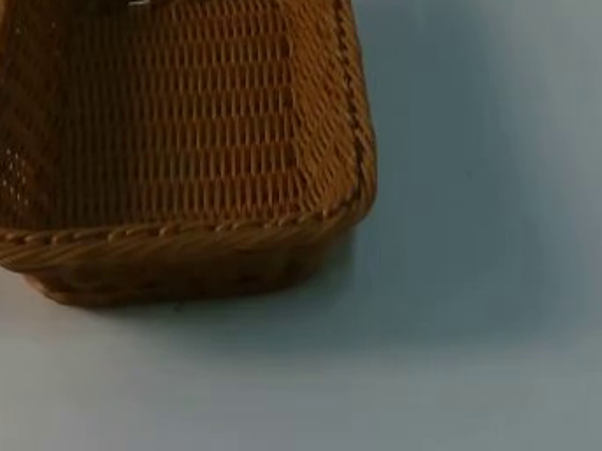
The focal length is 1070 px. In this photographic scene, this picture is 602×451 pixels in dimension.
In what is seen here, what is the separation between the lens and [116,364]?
1.621 ft

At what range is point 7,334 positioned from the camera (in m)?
0.510

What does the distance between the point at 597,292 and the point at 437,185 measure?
10.5 centimetres

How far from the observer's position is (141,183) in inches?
22.77

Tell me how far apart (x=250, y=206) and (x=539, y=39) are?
222 mm

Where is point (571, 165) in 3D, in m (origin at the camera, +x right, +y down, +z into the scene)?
(0.143, -0.031, 0.581)

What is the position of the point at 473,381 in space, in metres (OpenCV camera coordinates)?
(0.077, 0.070, 0.480)

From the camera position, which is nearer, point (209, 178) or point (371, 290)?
point (371, 290)

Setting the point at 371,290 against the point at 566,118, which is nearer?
the point at 371,290

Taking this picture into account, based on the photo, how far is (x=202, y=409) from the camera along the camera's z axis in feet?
1.553

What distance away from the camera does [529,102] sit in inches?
24.44

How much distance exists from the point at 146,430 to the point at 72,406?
38 mm

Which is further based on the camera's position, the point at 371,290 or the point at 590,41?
the point at 590,41

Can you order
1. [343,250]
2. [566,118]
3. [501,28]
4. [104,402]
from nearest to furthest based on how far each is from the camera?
1. [104,402]
2. [343,250]
3. [566,118]
4. [501,28]

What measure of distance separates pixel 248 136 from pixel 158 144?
5.0cm

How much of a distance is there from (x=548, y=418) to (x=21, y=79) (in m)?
0.325

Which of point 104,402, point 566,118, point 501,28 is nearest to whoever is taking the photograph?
point 104,402

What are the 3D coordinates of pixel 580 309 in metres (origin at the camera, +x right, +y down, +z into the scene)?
(0.131, 0.040, 0.508)

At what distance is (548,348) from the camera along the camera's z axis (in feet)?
1.615

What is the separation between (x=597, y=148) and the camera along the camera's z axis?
59.0 cm

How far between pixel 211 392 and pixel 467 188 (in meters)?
0.184

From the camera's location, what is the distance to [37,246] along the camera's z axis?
18.16 inches

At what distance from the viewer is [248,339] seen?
0.502 meters
